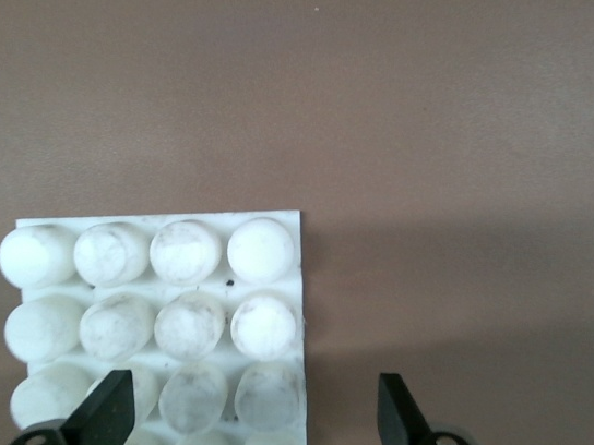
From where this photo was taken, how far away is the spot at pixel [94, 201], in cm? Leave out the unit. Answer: 19.2
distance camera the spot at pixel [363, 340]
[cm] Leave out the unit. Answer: 19.3
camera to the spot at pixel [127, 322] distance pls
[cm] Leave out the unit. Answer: 17.6
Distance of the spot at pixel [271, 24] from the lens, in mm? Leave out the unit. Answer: 187
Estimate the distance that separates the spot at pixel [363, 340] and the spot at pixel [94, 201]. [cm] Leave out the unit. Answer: 13.9
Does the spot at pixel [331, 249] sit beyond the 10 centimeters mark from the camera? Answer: Yep
